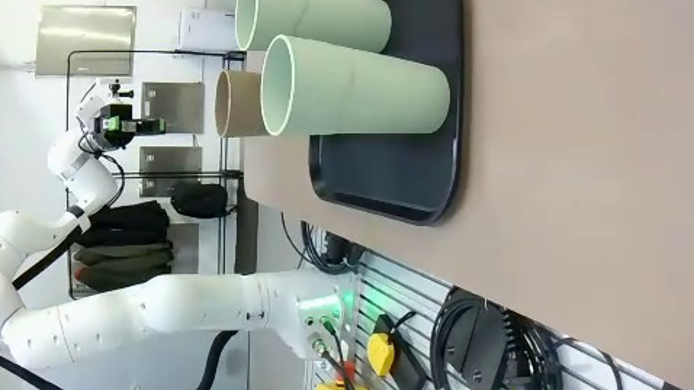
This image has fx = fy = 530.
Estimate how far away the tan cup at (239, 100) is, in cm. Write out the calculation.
Real size ~ 7.9 cm
Opposite edges: (237, 72), (242, 137)
Size in pixels = sqrt((242 - 237)**2 + (137 - 72)**2) = 65 px
Depth = focal length * real size / size in pixels = 530 * 7.9 / 65 = 64.4 cm
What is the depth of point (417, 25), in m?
0.488
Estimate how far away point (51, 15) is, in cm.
375.7
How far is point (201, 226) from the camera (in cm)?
444.9
